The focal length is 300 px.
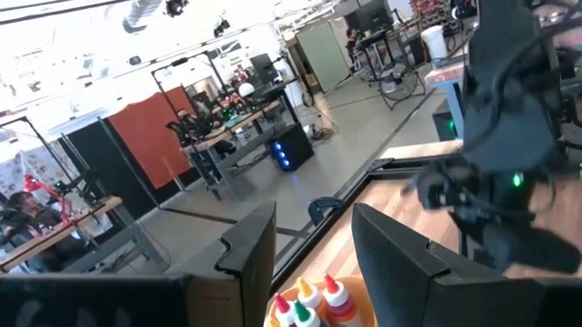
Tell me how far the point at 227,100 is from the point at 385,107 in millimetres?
2435

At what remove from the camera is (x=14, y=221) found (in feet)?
8.224

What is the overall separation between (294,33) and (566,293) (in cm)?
578.0

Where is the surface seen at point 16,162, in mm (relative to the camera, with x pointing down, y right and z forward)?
(-44, -3082, 3250)

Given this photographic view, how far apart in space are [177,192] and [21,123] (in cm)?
198.2

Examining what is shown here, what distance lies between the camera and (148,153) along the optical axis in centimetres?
411.9

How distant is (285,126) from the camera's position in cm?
403.6

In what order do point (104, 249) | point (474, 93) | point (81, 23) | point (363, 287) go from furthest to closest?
point (81, 23) → point (104, 249) → point (363, 287) → point (474, 93)

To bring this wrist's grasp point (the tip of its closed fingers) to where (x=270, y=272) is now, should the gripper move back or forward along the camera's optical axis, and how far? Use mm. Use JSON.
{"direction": "back", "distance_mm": 18}

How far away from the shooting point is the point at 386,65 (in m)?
5.166

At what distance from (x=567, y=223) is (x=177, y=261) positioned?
3.028 metres

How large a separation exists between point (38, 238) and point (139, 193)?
5.941 ft

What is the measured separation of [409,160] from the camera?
0.784 metres

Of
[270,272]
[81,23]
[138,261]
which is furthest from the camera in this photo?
[81,23]

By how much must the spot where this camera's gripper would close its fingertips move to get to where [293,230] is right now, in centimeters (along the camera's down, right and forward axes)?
(53.4, -0.8, 243.0)

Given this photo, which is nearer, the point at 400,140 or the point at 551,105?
the point at 551,105

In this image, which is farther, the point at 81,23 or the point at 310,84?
the point at 310,84

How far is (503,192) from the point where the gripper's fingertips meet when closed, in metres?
0.270

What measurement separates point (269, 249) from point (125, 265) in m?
3.602

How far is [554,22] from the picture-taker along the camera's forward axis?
1199 mm

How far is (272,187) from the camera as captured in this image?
367.7 cm

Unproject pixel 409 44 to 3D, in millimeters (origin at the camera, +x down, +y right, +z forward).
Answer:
(-2092, 1998, 5010)

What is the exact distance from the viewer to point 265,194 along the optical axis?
11.669ft

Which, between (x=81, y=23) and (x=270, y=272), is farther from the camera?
(x=81, y=23)

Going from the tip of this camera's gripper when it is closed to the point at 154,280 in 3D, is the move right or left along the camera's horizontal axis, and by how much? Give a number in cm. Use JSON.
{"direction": "left", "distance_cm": 2.7}

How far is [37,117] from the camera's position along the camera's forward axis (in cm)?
383.8

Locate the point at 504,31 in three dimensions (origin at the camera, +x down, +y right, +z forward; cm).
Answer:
(-13.9, 21.7, 29.9)
